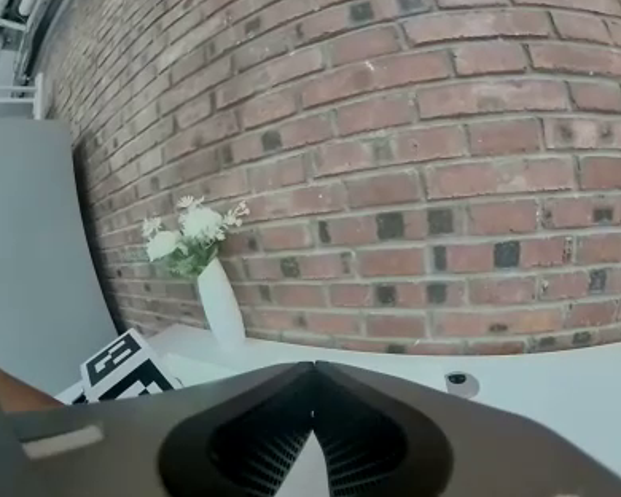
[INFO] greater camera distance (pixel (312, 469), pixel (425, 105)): Pixel (425, 105)
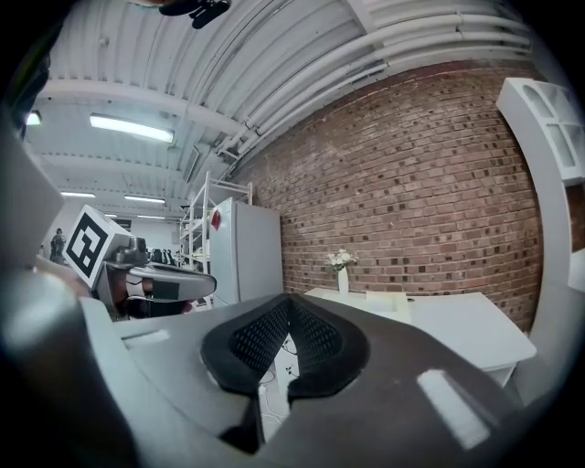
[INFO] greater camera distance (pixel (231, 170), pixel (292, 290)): Pixel (231, 170)
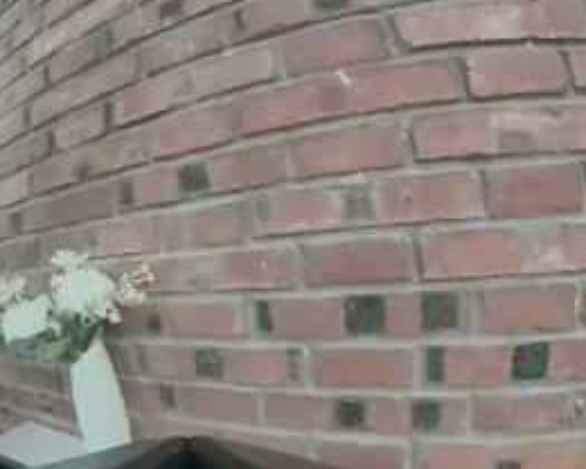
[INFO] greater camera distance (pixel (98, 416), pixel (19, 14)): Pixel (19, 14)
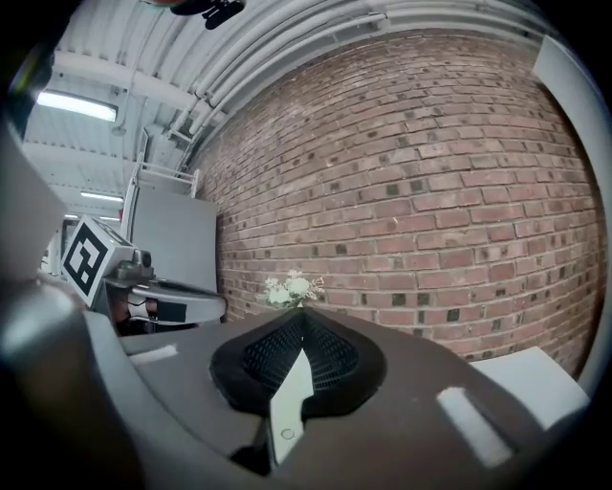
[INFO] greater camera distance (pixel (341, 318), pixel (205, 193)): Pixel (205, 193)
